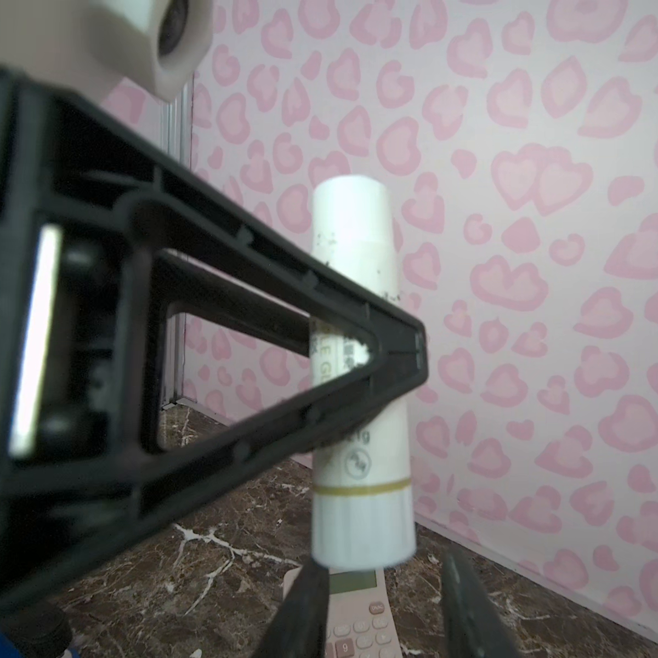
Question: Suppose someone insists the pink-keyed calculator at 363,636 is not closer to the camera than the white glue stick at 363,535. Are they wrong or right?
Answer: Right

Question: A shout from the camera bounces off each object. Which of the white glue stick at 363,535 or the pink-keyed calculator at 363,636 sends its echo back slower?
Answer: The pink-keyed calculator

